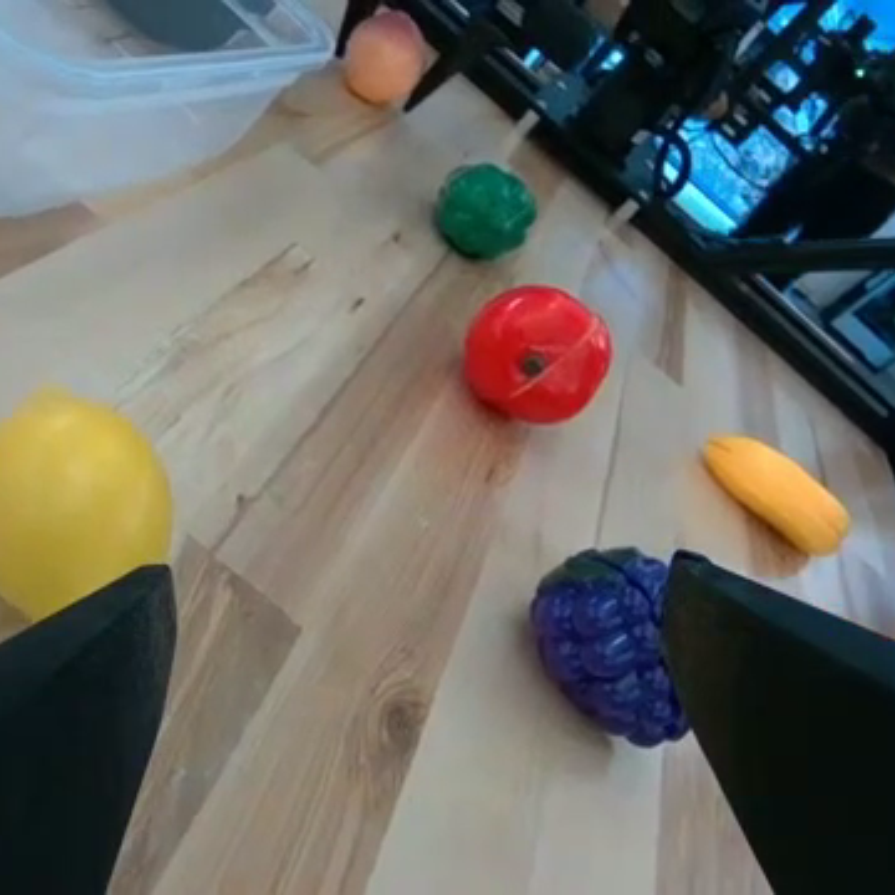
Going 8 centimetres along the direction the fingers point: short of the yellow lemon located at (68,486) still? nope
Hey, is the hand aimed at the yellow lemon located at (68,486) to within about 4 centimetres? nope
